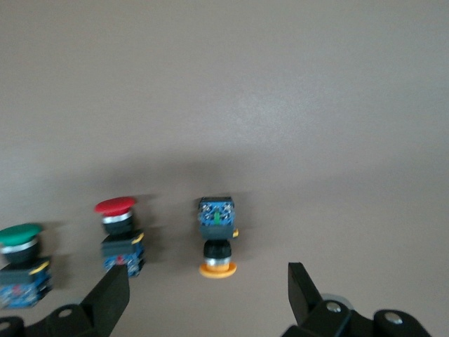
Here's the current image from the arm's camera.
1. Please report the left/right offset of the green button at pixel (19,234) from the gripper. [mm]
195 millimetres to the left
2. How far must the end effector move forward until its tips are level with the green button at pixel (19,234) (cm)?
10.5 centimetres
